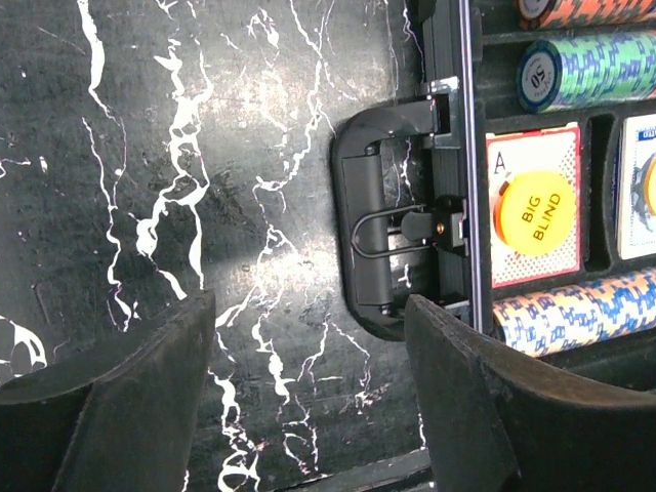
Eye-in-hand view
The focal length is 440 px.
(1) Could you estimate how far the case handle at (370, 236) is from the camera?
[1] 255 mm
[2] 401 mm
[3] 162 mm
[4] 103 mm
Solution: 1
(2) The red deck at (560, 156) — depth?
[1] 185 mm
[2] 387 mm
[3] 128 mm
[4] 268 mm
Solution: 4
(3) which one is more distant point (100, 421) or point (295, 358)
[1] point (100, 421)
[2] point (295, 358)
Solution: 2
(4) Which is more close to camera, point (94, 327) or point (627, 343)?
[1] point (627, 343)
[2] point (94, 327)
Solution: 2
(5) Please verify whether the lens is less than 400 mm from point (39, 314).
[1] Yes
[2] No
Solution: 1
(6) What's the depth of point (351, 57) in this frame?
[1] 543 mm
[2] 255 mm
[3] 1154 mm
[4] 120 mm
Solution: 2
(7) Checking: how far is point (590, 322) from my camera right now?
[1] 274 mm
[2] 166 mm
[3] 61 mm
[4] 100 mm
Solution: 1
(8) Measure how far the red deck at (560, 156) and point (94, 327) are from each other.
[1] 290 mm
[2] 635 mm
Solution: 1
